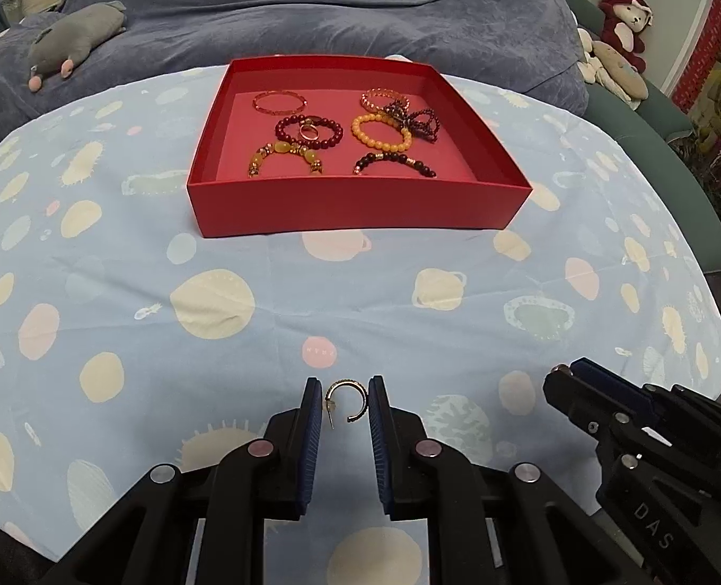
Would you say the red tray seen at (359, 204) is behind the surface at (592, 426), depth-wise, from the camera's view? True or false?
True
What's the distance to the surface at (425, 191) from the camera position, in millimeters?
205
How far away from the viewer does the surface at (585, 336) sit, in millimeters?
216
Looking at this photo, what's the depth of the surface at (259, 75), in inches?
12.0
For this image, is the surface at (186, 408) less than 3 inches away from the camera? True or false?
False
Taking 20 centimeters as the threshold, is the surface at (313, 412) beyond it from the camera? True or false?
False
